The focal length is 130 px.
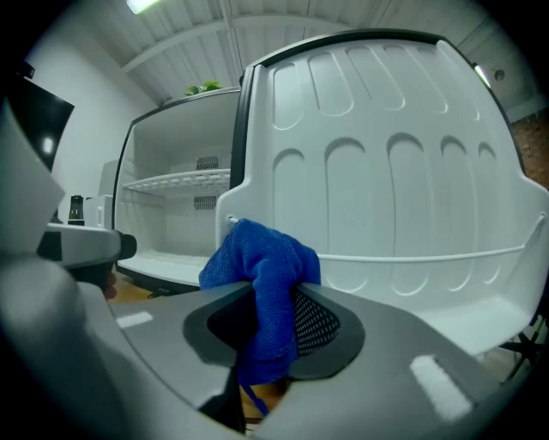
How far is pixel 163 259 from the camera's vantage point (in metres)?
0.30

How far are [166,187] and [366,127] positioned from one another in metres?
0.44

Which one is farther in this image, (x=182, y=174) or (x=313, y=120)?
(x=182, y=174)

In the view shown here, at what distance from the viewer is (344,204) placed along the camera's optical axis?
113 millimetres

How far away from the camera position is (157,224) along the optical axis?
37.5 cm

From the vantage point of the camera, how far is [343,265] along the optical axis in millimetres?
112

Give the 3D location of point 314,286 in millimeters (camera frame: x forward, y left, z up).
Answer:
(90, -29, -53)

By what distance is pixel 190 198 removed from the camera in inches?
16.91

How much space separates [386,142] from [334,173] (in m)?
0.06

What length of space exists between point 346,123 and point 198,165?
0.50 m

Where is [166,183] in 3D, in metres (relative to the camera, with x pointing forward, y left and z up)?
(0.266, 0.278, 0.086)

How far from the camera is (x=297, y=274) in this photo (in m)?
0.10

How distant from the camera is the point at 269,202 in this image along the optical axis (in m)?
0.15

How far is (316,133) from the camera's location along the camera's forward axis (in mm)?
125

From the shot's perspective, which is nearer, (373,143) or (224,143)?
(373,143)

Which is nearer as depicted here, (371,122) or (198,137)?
(371,122)

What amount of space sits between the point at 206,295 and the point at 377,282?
0.14 m

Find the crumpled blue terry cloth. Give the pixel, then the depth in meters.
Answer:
(262, 276), 0.090 meters
